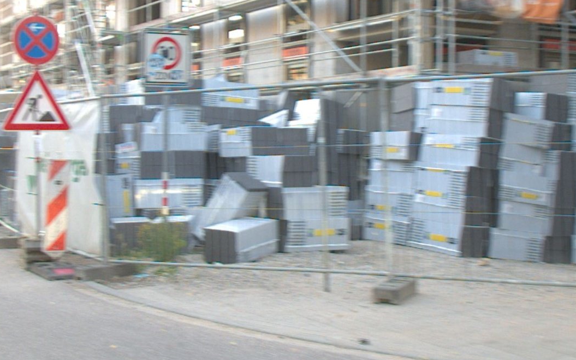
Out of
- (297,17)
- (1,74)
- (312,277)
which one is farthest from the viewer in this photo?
(1,74)

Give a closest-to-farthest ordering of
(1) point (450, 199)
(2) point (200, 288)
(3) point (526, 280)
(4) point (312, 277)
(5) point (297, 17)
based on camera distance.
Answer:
(2) point (200, 288) → (4) point (312, 277) → (3) point (526, 280) → (1) point (450, 199) → (5) point (297, 17)

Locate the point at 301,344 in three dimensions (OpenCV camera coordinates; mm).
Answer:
(106, 1289, 7318)

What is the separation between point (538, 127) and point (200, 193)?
17.0 ft

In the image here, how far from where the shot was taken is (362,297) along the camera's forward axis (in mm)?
9202

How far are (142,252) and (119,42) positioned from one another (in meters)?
16.1

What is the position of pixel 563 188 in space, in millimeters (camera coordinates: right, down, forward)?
(4079, 122, 13167)

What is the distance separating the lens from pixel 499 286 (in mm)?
9874

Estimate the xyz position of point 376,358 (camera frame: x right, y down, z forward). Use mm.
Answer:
(679, 1290, 6808)

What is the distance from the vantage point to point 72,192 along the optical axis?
1033cm

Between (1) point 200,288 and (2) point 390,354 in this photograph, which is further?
(1) point 200,288

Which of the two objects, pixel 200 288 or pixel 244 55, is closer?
pixel 200 288

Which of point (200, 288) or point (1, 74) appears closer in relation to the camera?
point (200, 288)

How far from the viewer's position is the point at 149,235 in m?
11.5

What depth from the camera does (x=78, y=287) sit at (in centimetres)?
983

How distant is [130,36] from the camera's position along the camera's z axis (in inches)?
1175

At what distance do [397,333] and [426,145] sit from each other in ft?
18.9

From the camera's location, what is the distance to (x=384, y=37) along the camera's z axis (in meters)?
17.5

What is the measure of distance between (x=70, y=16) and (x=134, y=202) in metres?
24.2

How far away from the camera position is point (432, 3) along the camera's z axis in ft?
54.4

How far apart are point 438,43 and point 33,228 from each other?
900cm

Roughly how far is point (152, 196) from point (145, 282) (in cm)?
293

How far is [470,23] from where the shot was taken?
15402mm
